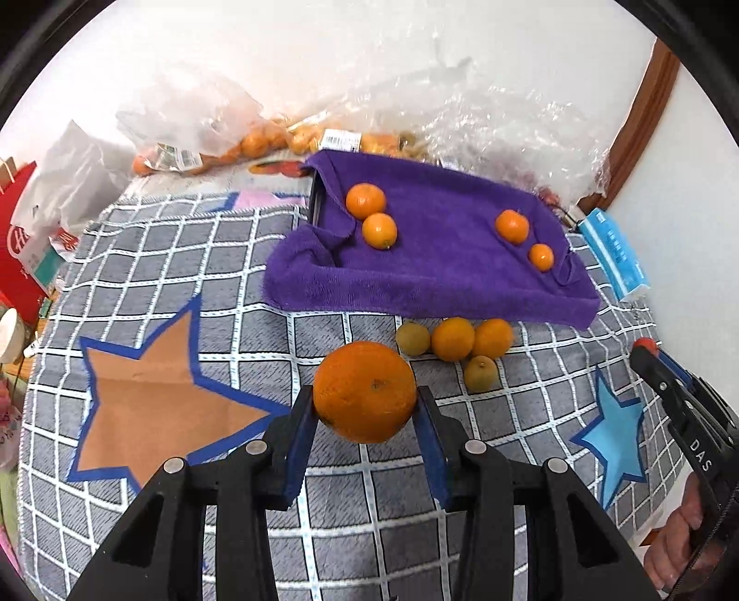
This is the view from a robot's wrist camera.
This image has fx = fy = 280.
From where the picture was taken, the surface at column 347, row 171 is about 12.0 inches away.
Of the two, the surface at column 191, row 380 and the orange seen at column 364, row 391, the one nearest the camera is the orange seen at column 364, row 391.
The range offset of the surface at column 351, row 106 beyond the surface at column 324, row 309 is 3.9 inches.
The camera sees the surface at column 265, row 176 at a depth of 11.9 inches.
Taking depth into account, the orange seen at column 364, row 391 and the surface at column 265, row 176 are 12.2 inches apart.
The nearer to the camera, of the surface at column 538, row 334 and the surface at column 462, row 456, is the surface at column 462, row 456.
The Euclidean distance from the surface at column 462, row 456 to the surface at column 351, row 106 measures 16.3 inches.
